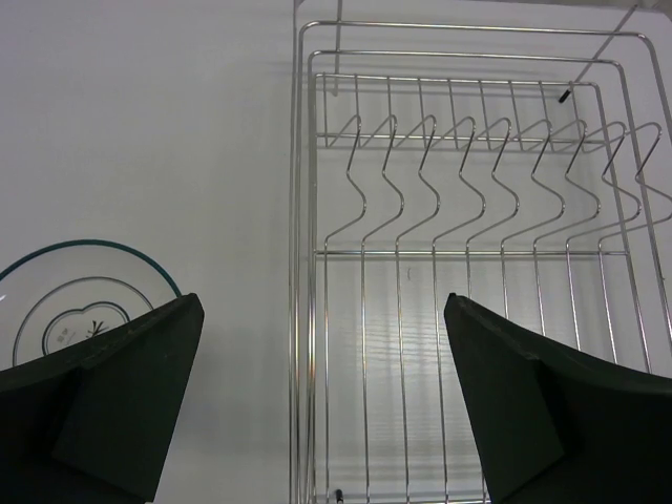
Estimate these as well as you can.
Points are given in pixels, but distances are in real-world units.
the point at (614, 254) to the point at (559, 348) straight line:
36.4 centimeters
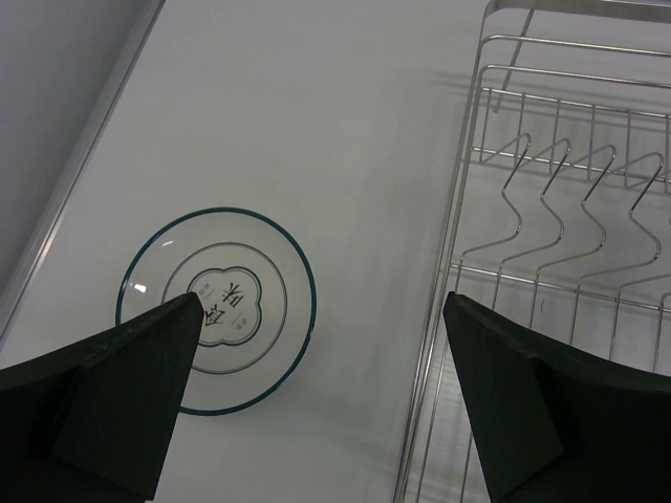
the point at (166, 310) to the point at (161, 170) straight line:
34.2 centimeters
